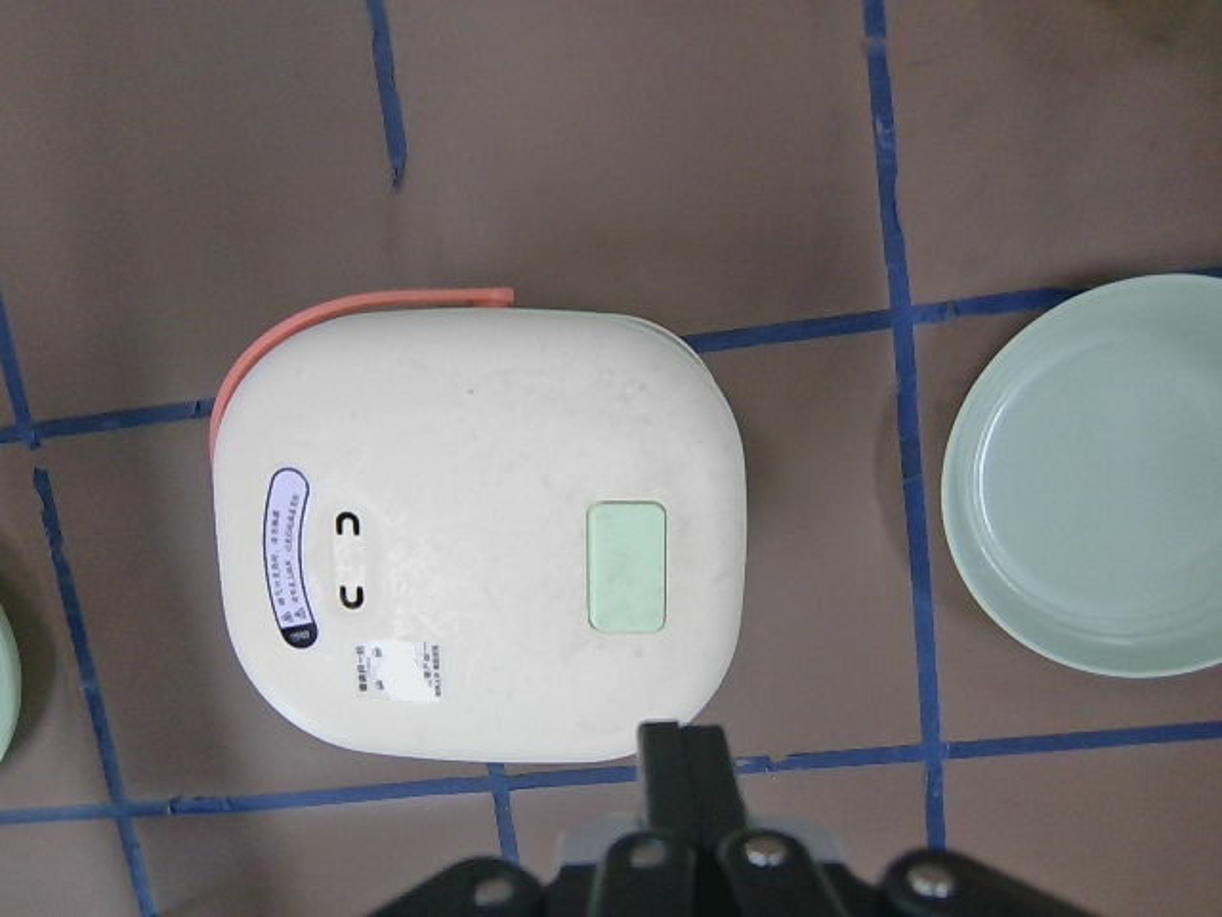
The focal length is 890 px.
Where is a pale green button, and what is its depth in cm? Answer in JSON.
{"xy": [625, 533], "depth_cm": 29.0}
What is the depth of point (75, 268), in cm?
49.0
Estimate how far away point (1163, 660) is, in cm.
45.2
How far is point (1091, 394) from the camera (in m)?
0.439
